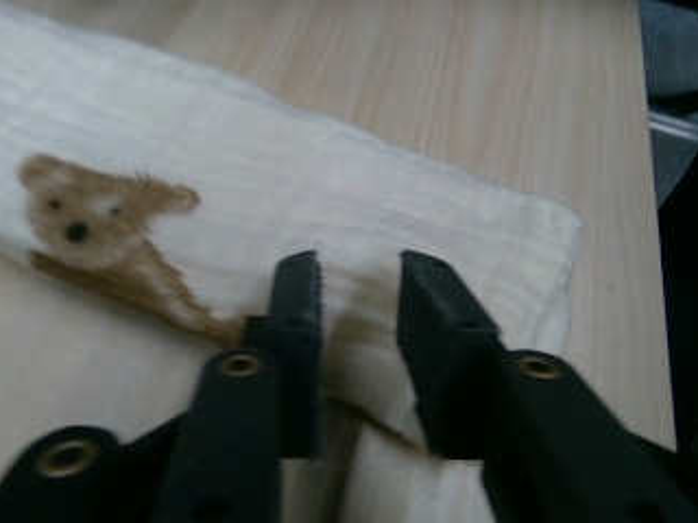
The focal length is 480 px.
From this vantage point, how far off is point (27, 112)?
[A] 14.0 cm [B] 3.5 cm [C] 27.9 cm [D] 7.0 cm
A

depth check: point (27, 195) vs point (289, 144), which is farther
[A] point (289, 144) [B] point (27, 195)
A

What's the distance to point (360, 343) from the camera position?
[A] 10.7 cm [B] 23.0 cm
A

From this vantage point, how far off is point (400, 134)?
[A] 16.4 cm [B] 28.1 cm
A

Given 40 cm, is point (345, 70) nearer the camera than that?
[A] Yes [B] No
A

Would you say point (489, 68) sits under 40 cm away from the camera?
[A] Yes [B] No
A

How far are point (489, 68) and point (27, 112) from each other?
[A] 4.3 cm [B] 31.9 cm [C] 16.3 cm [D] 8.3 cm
C

